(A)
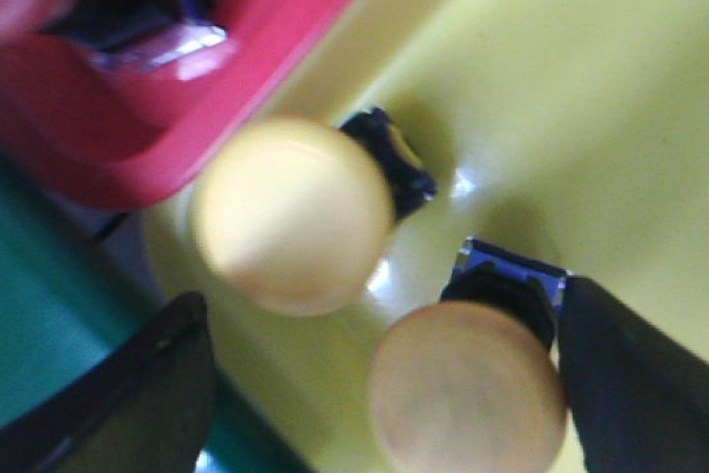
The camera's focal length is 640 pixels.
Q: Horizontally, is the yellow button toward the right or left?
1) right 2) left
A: 1) right
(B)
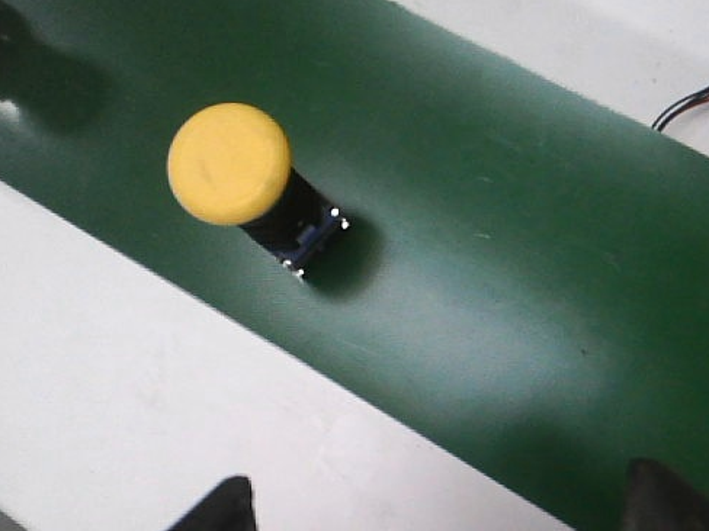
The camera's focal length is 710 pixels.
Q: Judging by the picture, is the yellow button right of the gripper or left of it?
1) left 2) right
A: 1) left
